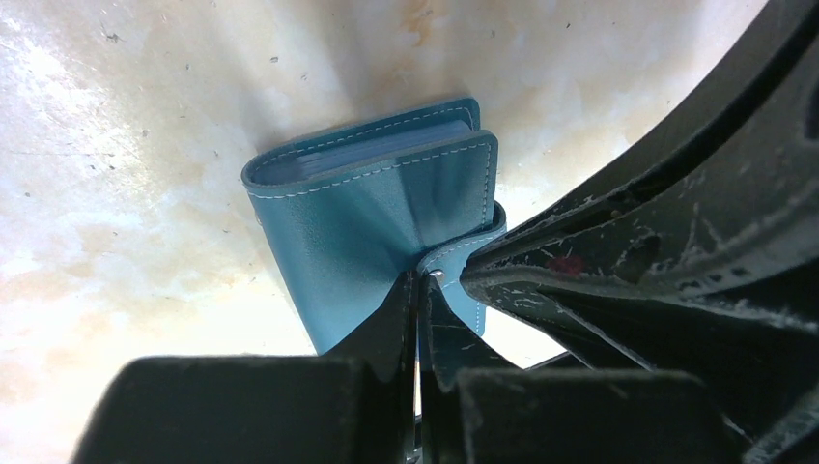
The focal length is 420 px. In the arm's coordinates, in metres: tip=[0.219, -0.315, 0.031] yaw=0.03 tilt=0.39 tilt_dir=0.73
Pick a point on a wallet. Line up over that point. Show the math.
Wallet: at (371, 193)
Spot straight below the gripper: (400, 251)
Offset right in the image ≈ -0.014 m
Offset up in the image ≈ 0.041 m
Image right, in the arm's axes = (cos(yaw), sin(yaw)) = (cos(0.03), sin(0.03)) = (1.000, 0.030)
Image up, in the arm's axes = (-sin(yaw), cos(yaw)) = (-0.030, 1.000)
Move = offset right × image right + offset up × image up = -0.014 × (1.000, 0.030) + 0.041 × (-0.030, 1.000) = (-0.015, 0.041) m
Target = tip + move = (0.219, -0.315) + (-0.015, 0.041) = (0.204, -0.274) m
Length of the move = √((-0.015)² + 0.041²) = 0.044 m
Already lined up (within 0.02 m)? 0.044 ≥ 0.02, so no
